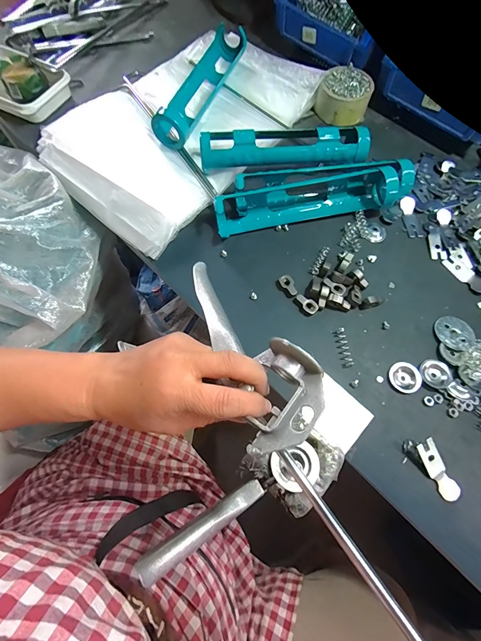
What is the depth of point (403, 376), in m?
0.35
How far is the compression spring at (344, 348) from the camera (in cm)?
37.0
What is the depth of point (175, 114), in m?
0.48
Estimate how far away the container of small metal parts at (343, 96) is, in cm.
51.5
